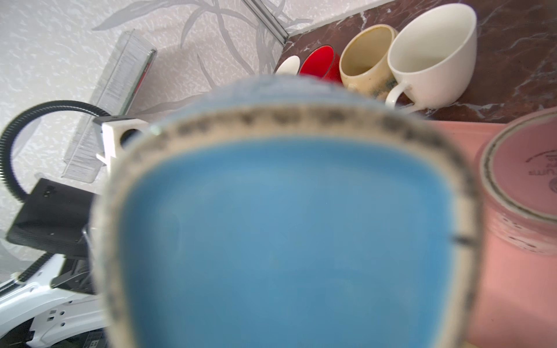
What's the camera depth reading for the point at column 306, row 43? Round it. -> 59 centimeters
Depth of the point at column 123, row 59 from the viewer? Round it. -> 46 centimeters
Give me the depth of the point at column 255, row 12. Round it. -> 66 centimeters
